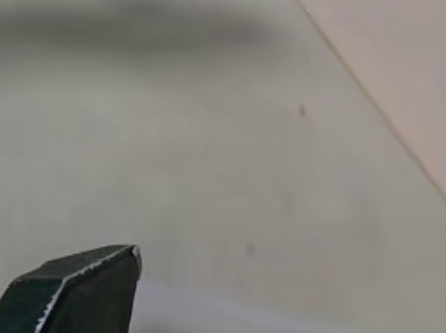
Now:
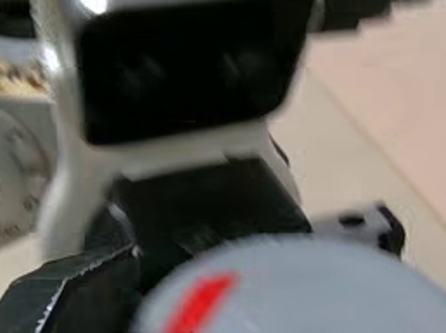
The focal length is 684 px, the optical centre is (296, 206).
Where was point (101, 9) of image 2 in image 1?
out of view
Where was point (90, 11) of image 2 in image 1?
out of view
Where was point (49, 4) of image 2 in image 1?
out of view
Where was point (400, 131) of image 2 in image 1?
out of view
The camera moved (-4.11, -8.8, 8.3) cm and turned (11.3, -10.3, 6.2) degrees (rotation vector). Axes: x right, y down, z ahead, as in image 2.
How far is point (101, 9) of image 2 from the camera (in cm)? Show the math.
In image 1: out of view, so can't triangulate
Depth by eye ≈ 9.7 cm
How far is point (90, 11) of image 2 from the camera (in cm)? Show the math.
In image 1: out of view, so can't triangulate
Depth by eye ≈ 9.7 cm
